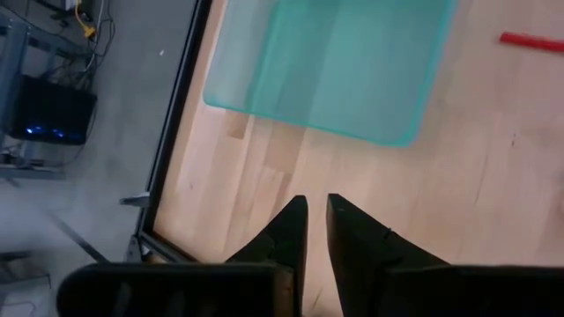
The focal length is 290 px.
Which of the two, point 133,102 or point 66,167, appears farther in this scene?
point 66,167

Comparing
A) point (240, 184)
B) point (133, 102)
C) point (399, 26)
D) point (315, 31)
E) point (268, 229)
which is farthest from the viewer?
point (133, 102)

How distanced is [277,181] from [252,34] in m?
0.209

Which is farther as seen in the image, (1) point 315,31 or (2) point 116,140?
(2) point 116,140

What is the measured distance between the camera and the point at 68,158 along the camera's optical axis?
3026 mm

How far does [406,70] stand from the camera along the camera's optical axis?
11.61 inches

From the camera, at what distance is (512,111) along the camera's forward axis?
0.802 feet

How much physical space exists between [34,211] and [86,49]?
199.7 centimetres

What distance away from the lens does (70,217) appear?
2.844m

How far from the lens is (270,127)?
1.253ft

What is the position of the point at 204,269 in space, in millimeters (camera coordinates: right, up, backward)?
(-10, -14, -35)

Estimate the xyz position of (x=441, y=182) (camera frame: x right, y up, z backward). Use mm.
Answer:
(148, -20, -268)

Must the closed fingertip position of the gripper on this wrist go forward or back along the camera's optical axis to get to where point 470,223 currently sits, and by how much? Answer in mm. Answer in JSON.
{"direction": "forward", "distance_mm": 142}

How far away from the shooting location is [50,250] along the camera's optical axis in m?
3.003

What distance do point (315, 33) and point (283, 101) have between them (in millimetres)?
94

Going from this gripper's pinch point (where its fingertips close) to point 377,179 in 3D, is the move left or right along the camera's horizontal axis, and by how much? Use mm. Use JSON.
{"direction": "right", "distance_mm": 88}

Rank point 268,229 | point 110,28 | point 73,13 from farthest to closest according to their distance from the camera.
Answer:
point 73,13 > point 110,28 > point 268,229

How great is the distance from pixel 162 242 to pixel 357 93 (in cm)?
37.5

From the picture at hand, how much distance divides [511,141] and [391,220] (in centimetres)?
12.5

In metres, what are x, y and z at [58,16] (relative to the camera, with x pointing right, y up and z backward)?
(-2.684, 1.722, -3.350)

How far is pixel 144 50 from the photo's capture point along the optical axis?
2.455m

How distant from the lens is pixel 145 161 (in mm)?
2242

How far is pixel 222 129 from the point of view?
0.430 metres

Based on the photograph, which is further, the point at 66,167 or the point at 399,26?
the point at 66,167

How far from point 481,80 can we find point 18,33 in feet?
12.290

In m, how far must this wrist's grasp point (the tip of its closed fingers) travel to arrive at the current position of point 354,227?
0.035

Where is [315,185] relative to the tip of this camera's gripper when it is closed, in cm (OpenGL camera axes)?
(2.6, -1.0, -22.9)
